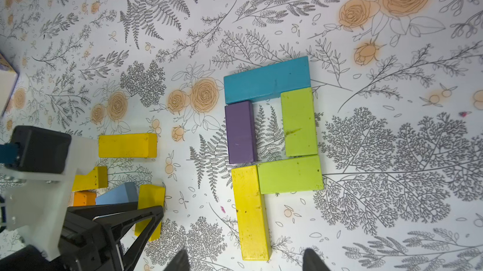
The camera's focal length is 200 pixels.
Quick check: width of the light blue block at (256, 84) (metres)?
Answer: Approx. 0.031 m.
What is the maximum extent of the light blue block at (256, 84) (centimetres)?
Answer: Approx. 8.9 cm.
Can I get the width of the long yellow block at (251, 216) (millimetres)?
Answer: Approx. 31 mm.
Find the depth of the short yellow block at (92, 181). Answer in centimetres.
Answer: Approx. 28.1 cm.
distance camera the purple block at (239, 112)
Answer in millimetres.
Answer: Approx. 212 mm.
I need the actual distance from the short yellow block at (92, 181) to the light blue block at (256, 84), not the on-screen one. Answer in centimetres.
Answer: Approx. 26.3 cm.
